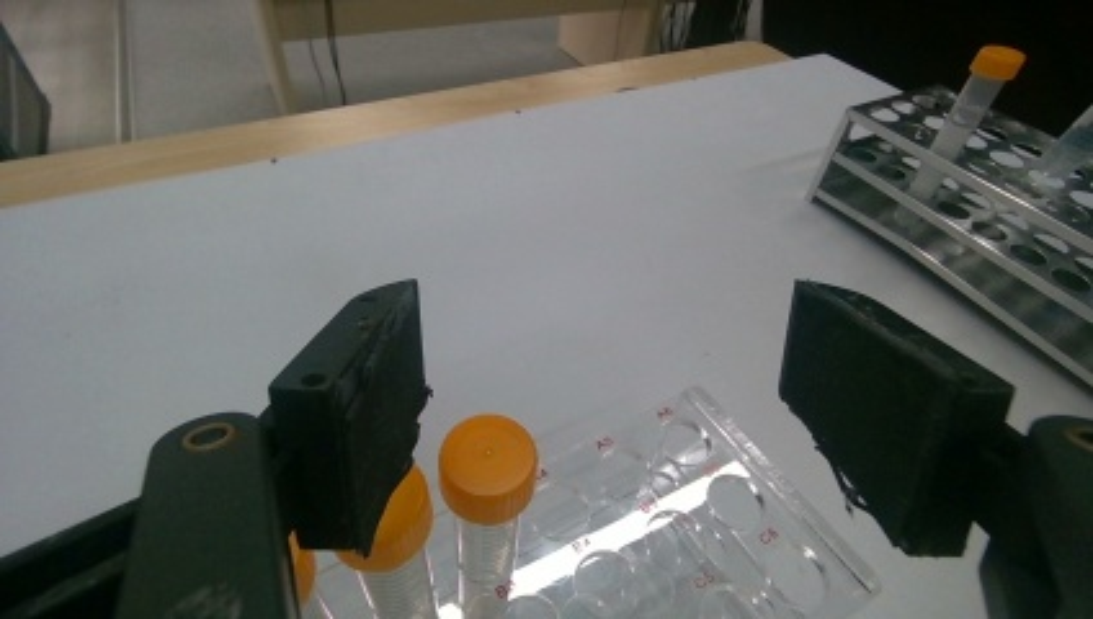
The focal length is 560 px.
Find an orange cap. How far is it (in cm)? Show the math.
Position in the image: (488, 450)
Opposite edges: (488, 413), (488, 524)
Size in pixels = 524 − 413 = 111 px
Actual size ≈ 2.3 cm
Depth = focal length × actual size / size in pixels = 560 × 2.3 / 111 = 11.6 cm
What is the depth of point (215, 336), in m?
0.287
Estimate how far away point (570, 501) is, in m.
0.166
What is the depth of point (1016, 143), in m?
0.347
